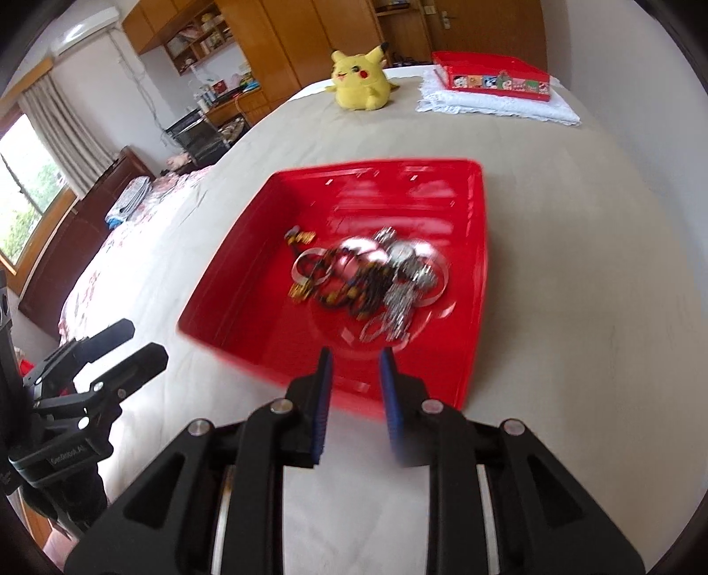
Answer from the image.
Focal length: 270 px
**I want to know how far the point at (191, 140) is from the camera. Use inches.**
72.3 in

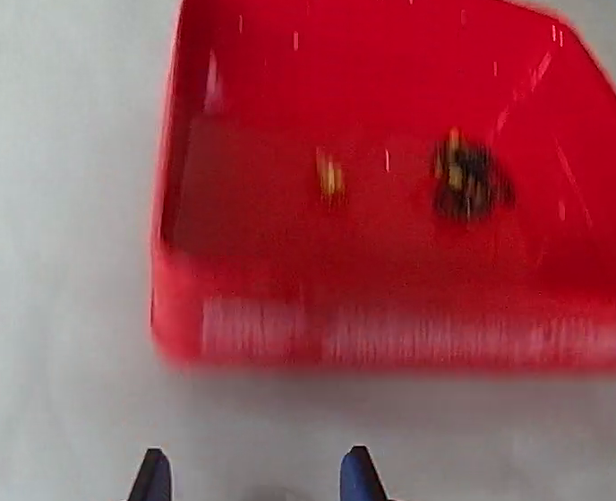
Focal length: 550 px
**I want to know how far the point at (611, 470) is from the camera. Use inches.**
8.6 in

